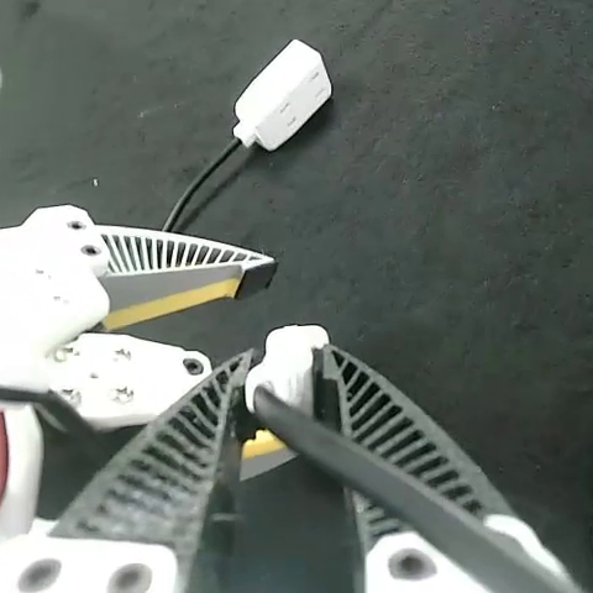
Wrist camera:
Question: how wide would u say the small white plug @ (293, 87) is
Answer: About 33mm across.

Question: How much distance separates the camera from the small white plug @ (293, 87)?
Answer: 284mm.

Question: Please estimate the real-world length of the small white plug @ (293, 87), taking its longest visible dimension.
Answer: About 58mm.

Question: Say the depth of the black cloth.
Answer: Maybe 248mm.

